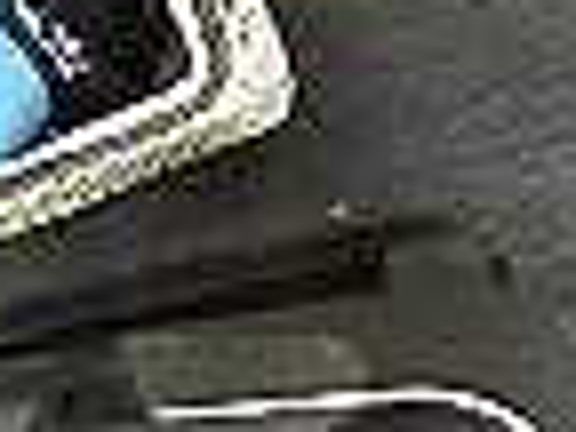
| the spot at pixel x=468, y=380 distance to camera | 30.4 cm. |
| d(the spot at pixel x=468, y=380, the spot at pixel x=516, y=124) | 24.9 cm. |
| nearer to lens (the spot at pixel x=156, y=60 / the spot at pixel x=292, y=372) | The spot at pixel x=292, y=372. |
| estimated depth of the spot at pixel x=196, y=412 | 28.6 cm. |
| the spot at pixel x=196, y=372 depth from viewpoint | 32.6 cm. |
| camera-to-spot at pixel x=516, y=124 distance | 50.3 cm. |
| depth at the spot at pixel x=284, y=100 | 49.1 cm. |
